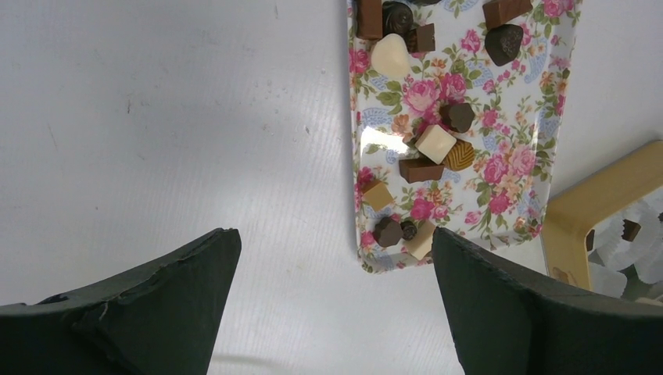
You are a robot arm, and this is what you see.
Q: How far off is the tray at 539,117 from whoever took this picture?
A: 336 mm
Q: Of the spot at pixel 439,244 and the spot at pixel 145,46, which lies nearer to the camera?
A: the spot at pixel 439,244
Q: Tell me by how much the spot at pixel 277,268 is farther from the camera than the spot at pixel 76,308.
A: 257 mm
